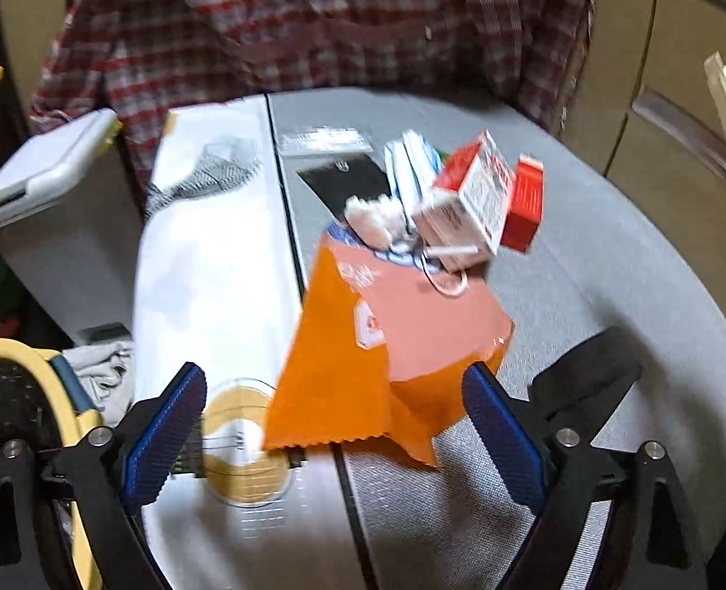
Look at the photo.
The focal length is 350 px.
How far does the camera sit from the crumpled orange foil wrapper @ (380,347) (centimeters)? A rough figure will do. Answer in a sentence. It's roughly 15 centimetres from the lens.
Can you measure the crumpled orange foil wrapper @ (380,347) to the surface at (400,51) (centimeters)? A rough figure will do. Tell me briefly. Around 45 centimetres, point to point.
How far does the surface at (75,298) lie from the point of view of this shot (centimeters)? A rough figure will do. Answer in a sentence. The camera is 38 centimetres from the surface at (75,298).
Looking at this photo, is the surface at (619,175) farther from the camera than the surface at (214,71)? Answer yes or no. no
